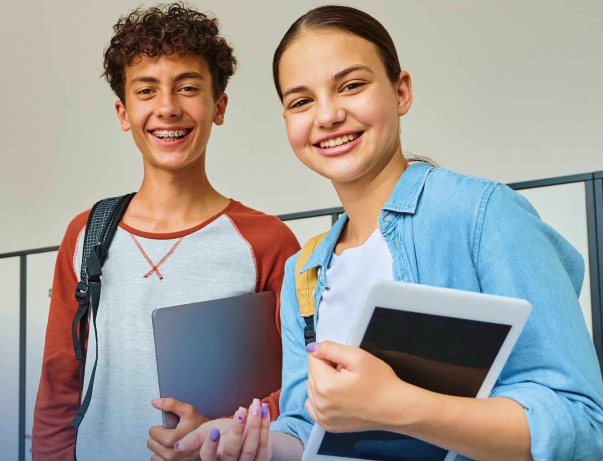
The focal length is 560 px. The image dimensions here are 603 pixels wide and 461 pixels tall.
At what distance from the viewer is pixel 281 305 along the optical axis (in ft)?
3.56

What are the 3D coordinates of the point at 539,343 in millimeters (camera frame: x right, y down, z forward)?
(280, 133, 669)

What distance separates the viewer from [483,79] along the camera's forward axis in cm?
255

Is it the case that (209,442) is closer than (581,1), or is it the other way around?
(209,442)

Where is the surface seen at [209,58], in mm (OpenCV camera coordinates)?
(-221, -415, 1354)

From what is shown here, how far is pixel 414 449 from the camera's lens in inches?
27.9

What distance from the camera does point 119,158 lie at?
3825 mm

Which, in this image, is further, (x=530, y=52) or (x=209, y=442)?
(x=530, y=52)

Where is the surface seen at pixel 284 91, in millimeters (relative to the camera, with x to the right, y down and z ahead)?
(-28, -230, 935)

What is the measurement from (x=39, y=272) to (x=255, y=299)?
8.31 feet

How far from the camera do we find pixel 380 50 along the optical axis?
924 millimetres

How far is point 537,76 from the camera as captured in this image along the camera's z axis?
242 cm

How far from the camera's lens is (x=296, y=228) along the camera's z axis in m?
2.53

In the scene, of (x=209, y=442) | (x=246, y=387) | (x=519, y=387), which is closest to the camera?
(x=519, y=387)

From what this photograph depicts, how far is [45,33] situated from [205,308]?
3980 millimetres

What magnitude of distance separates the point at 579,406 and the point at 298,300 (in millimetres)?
488

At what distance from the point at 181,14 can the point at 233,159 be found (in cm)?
200

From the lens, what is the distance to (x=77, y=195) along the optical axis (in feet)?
13.1

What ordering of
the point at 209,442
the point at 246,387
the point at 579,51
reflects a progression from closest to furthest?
the point at 209,442, the point at 246,387, the point at 579,51

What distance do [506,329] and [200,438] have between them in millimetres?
514

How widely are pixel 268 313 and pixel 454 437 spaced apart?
69 cm

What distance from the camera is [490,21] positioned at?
2.54m

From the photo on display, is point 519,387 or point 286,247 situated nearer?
point 519,387
